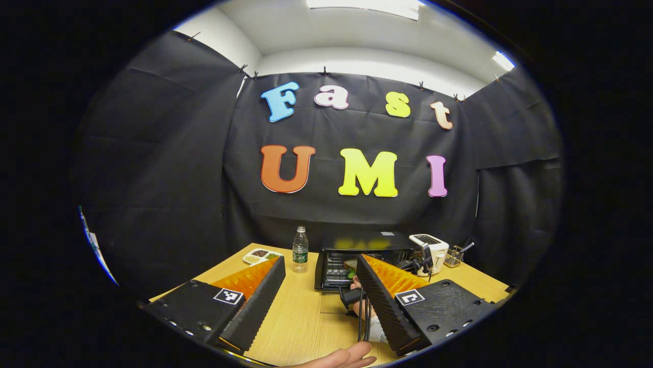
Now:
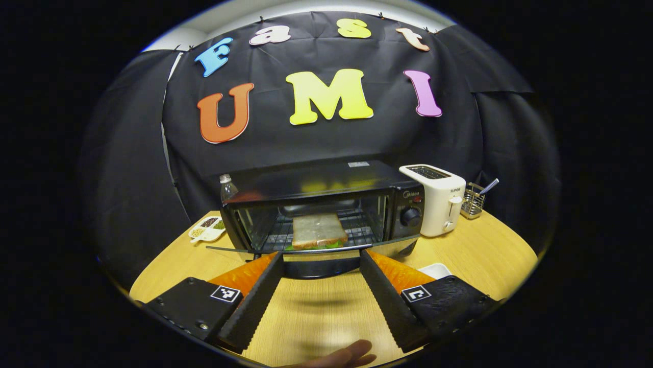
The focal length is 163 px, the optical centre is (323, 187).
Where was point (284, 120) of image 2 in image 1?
[334, 189]
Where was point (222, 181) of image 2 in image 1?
[300, 231]
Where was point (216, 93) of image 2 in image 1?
[281, 145]
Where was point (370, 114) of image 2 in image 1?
[395, 194]
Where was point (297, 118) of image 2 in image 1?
[344, 190]
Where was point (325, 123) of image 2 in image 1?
[363, 197]
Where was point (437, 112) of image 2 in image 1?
[444, 193]
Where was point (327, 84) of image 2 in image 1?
[370, 164]
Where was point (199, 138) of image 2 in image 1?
[258, 181]
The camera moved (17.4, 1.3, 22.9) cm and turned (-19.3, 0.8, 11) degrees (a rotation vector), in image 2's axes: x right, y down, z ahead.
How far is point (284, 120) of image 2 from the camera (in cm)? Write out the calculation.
In image 1: (334, 189)
Lens distortion: too large to triangulate
Depth ≈ 57.2 cm
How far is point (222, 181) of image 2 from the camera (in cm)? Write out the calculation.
In image 1: (300, 231)
Lens distortion: too large to triangulate
Depth ≈ 35.2 cm
